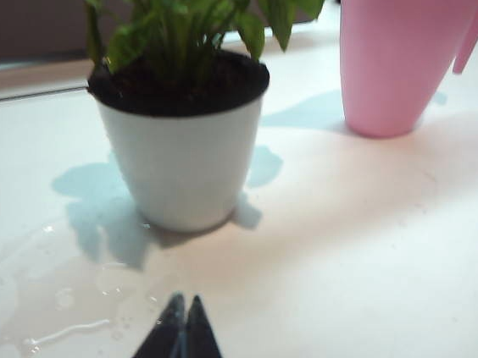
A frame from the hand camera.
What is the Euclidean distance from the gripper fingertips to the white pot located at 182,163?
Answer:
Around 6.8 inches
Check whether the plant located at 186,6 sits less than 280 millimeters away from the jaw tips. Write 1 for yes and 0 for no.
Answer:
1
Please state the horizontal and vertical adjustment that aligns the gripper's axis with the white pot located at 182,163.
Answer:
0.8 inches left, 2.1 inches down
